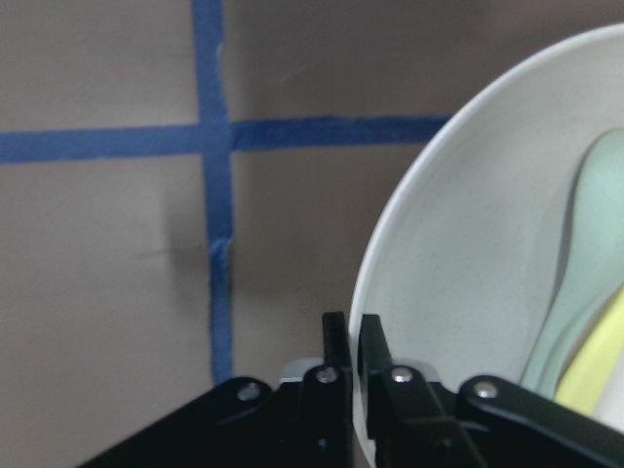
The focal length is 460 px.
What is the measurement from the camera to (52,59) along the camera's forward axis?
0.519 ft

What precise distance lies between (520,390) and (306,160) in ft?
0.36

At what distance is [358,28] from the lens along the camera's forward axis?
0.547 feet

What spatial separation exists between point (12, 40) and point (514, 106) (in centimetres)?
17.1

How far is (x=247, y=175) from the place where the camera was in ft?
0.58

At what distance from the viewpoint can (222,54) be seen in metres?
0.16

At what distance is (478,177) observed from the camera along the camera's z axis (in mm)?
165

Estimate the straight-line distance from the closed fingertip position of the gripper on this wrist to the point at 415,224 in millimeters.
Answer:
47

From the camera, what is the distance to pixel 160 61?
16.2cm

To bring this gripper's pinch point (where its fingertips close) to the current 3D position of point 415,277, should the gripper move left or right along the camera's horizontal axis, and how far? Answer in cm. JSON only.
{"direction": "right", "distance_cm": 2.5}

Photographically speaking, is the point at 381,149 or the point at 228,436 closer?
the point at 228,436

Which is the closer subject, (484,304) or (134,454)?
(134,454)

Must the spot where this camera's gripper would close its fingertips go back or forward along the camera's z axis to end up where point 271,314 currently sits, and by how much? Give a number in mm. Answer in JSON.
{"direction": "forward", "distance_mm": 35}

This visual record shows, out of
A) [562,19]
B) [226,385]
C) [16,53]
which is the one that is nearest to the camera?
[226,385]

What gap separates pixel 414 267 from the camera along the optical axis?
0.17 metres

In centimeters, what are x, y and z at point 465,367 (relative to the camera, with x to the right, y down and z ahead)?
(6.0, 5.6, 18.9)

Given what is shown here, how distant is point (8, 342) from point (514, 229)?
20.5cm

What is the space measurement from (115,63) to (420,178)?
11.4 cm

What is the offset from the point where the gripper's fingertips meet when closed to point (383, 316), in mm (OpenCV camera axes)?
(12, -7, 10)

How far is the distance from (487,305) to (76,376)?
0.17m

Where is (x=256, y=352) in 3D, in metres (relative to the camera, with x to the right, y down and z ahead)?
(-0.027, 0.052, 0.198)

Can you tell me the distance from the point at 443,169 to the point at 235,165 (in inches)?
3.02

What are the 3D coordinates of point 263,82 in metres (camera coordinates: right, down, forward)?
(-0.021, -0.055, 0.168)

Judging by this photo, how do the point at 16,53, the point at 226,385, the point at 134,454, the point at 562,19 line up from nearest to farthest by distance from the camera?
the point at 134,454 < the point at 226,385 < the point at 16,53 < the point at 562,19

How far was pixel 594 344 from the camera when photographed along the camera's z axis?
0.19m

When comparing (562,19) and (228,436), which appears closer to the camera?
(228,436)

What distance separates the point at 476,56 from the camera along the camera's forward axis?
0.577ft
